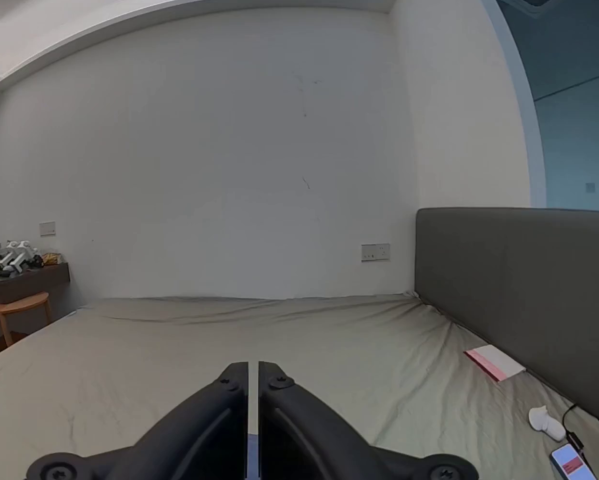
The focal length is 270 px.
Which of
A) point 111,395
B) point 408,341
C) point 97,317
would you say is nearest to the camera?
point 111,395

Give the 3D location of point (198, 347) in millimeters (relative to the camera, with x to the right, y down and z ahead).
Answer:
(-371, 405, 921)

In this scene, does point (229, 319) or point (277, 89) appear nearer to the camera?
point (229, 319)

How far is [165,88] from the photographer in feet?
4.42

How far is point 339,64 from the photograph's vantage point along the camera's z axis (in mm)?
1431

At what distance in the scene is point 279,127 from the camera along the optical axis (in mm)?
1436

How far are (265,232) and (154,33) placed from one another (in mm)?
1541

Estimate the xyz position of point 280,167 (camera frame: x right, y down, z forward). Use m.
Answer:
(-0.094, -0.394, 1.457)

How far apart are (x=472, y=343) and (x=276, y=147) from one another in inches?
52.06

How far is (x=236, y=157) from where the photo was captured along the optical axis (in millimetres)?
1429

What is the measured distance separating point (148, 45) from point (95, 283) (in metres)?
1.62

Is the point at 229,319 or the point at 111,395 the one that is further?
the point at 229,319

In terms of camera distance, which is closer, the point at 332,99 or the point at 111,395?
the point at 111,395

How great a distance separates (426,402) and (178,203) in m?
1.46

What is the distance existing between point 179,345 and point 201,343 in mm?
90

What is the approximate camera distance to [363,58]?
1438 millimetres

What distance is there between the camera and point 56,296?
1385 mm

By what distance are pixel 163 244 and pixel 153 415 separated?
1.09 m

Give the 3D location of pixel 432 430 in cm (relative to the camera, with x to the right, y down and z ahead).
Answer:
(33.4, 43.3, 49.8)

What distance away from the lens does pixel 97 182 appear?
1354 millimetres

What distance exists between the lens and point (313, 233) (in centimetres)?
150.4

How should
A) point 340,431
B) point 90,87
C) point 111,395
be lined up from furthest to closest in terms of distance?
point 90,87 > point 111,395 > point 340,431

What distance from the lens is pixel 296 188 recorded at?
4.842 feet
